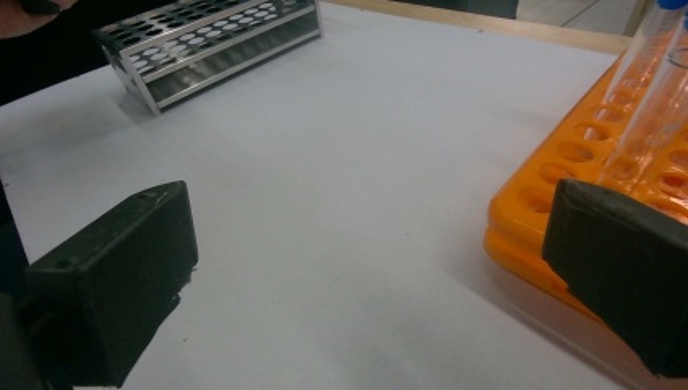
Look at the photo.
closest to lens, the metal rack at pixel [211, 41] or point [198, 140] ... point [198, 140]
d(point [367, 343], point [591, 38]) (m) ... 0.460
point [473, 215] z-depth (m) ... 0.229
